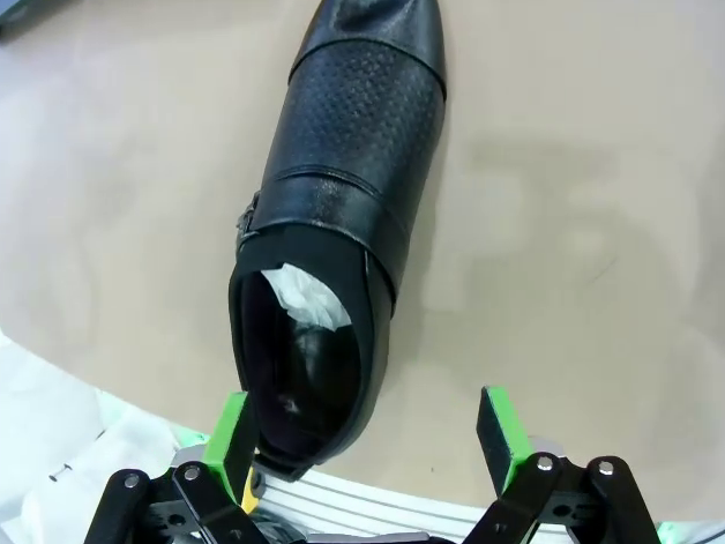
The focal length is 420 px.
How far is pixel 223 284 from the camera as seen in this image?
282 mm

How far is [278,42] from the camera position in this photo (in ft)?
0.761

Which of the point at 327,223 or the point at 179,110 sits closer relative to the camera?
the point at 327,223

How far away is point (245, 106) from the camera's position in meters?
0.248

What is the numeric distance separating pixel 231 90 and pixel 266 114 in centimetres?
3.3

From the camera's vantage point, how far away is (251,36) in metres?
0.236

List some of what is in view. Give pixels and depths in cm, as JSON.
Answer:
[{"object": "shoe", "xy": [339, 203], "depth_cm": 16.0}]

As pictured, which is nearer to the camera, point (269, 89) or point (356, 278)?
point (356, 278)

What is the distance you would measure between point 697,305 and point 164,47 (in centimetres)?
39.7

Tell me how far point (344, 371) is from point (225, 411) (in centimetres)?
7.5

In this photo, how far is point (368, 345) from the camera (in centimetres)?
15.7

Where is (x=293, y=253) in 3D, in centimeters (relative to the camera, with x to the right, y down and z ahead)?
(-2.6, -0.7, 15.4)

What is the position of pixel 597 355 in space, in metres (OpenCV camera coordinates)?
(0.139, 0.048, 0.217)

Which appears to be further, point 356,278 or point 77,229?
point 77,229

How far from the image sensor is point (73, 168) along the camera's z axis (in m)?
0.308

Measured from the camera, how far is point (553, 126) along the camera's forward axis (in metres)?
0.199

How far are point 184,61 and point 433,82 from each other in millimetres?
185

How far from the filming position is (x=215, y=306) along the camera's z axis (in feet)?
0.946
